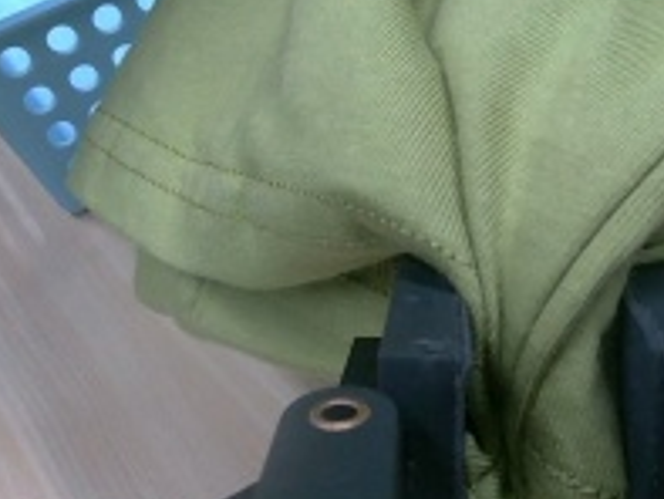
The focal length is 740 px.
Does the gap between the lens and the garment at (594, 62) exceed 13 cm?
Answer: no
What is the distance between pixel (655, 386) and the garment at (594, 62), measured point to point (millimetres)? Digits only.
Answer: 41
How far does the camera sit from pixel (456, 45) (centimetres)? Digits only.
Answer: 9.4
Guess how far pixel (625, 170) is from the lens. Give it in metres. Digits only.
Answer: 0.079
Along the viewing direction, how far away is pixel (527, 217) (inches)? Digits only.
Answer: 3.3
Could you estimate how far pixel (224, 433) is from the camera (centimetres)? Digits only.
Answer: 22.9
